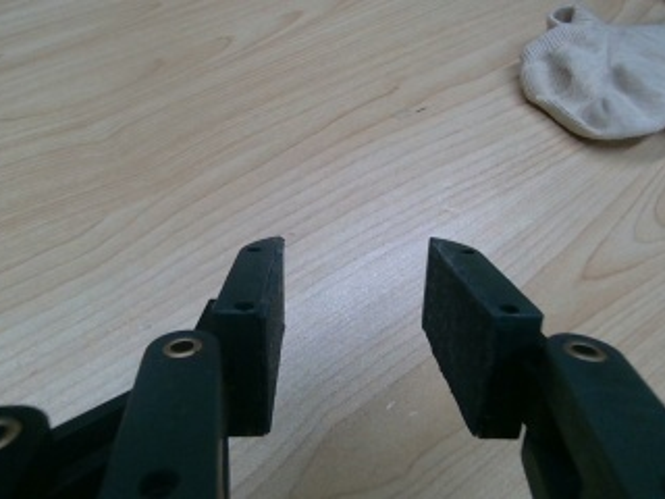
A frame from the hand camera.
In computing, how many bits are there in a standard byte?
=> Eight bits
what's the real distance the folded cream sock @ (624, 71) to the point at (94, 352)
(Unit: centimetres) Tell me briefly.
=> distance from the folded cream sock @ (624, 71) to the point at (94, 352) is roughly 27.4 centimetres
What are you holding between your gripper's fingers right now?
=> Nothing, the gripper is empty
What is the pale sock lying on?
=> A light wood-grain surface
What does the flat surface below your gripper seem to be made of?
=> It seems to be made of light-coloured wood or a wood-look laminate.
